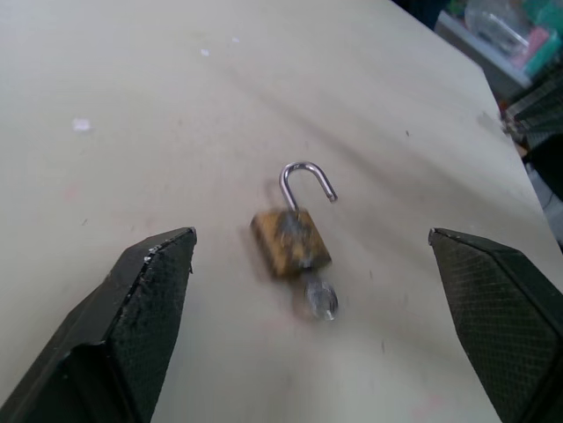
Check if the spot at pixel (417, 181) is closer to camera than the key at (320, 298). No.
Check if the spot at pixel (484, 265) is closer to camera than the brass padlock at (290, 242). Yes.
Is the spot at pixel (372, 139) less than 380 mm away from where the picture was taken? Yes.
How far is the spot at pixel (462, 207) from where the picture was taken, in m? Around 0.232 m.
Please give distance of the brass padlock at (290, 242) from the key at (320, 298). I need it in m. Roughly 0.023 m.
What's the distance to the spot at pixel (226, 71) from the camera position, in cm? Depth: 19.3 cm.
